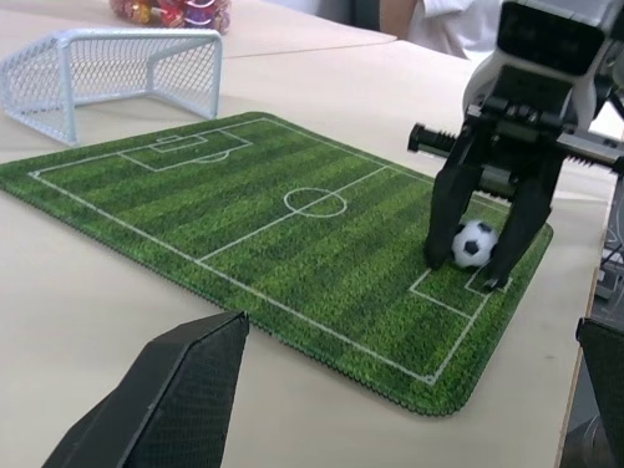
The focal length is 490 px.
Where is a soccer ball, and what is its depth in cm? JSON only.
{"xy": [476, 239], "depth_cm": 23.9}
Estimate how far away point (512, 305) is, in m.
0.234
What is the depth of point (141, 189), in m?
0.246
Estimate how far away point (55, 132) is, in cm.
27.9
